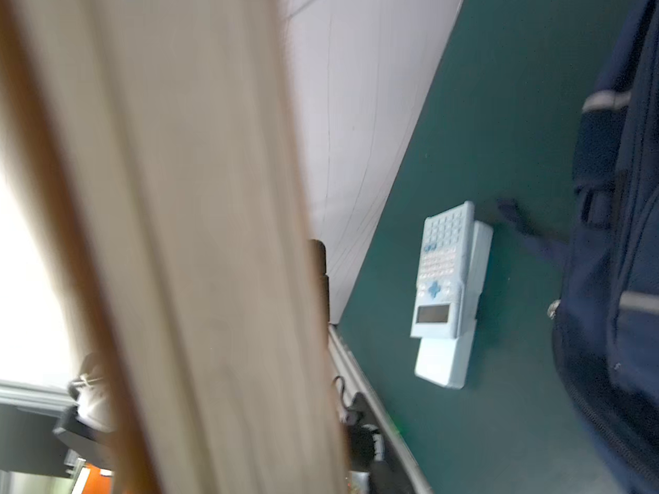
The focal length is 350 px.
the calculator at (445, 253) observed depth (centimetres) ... 44.6
